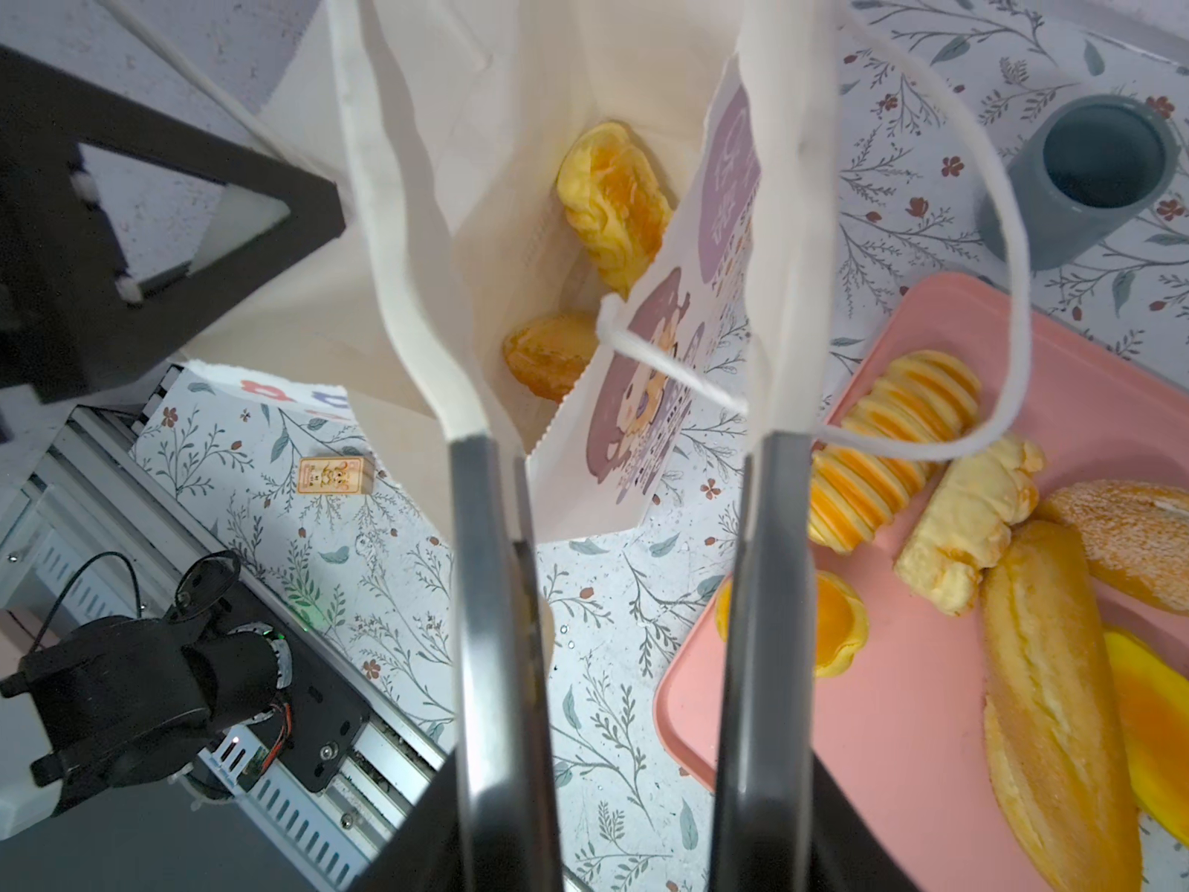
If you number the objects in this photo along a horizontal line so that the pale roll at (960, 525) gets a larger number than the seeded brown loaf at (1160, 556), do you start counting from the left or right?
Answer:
Right.
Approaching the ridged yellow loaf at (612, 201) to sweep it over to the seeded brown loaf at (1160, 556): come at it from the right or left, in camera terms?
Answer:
Left.
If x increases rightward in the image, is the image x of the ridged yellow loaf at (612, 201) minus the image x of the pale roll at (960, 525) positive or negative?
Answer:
Negative.
